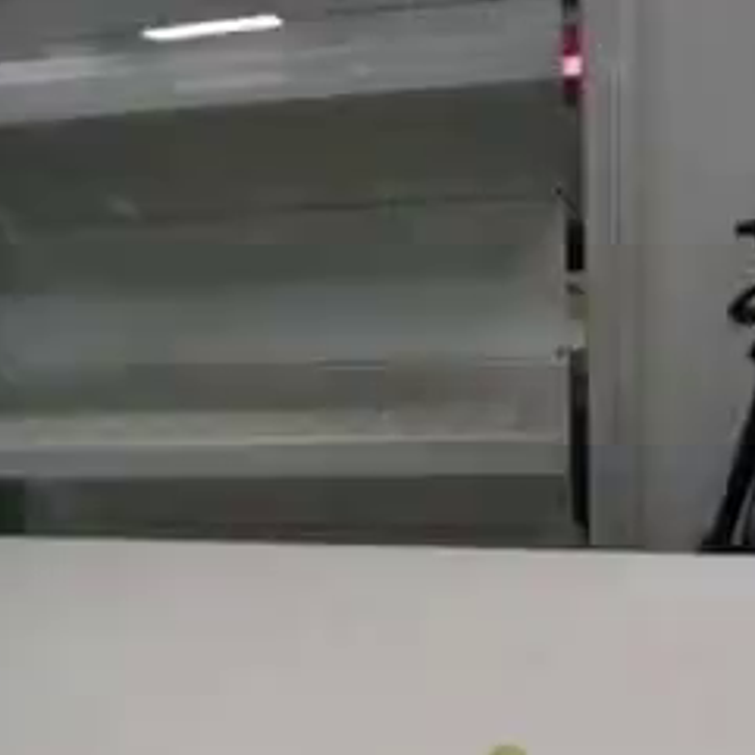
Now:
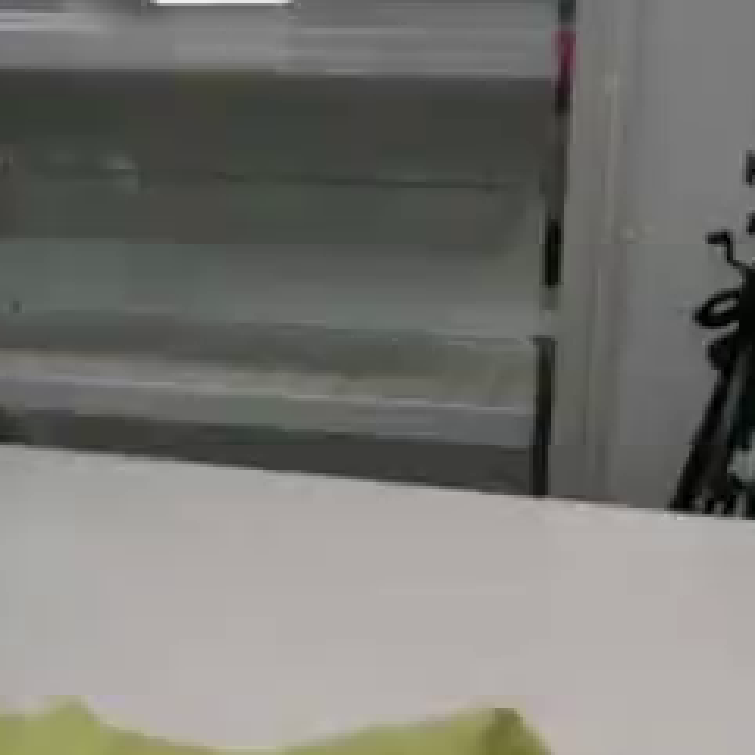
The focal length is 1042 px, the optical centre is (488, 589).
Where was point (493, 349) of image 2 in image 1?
[519, 369]
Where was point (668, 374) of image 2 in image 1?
[708, 376]
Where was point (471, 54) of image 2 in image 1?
[470, 59]
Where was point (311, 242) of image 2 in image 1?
[319, 274]
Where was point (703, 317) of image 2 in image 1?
[739, 312]
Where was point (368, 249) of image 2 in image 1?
[378, 275]
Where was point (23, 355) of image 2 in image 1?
[31, 420]
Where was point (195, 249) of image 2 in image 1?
[200, 292]
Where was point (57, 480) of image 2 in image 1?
[55, 574]
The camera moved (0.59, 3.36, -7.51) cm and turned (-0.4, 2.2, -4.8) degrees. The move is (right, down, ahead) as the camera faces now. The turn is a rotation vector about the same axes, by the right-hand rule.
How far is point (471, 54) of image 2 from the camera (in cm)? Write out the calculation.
Match in image 1: (470, 59)
Lens distortion: small
Corrected for the turn = (470, 59) rotated by (0.4, -2.2, 4.8) degrees = (475, 48)
Disparity in y = 48 - 54 = -6 px, too small to triangulate
Depth ≈ 100.6 cm
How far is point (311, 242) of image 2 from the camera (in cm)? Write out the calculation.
Match in image 1: (319, 274)
Lens distortion: small
Corrected for the turn = (319, 274) rotated by (0.4, -2.2, 4.8) degrees = (305, 249)
Disparity in y = 249 - 242 = 7 px, too small to triangulate
Depth ≈ 143.9 cm
